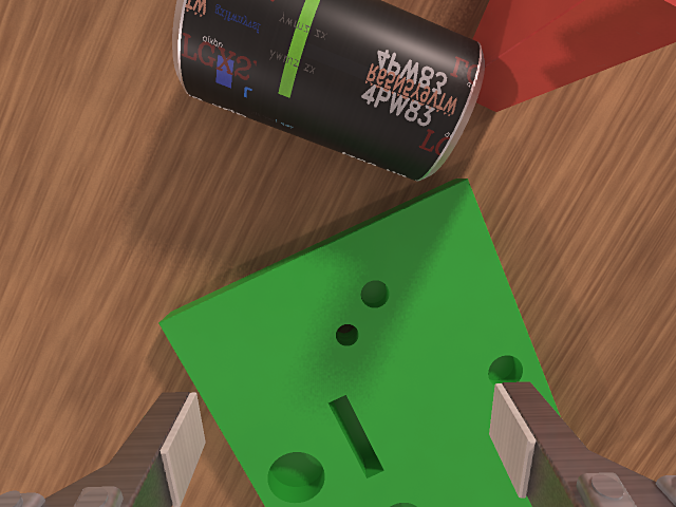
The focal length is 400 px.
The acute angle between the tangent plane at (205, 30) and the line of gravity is 71°.
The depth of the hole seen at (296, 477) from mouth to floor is 13 millimeters.
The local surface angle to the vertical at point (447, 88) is 88°.
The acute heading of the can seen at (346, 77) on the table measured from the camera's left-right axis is 20°.
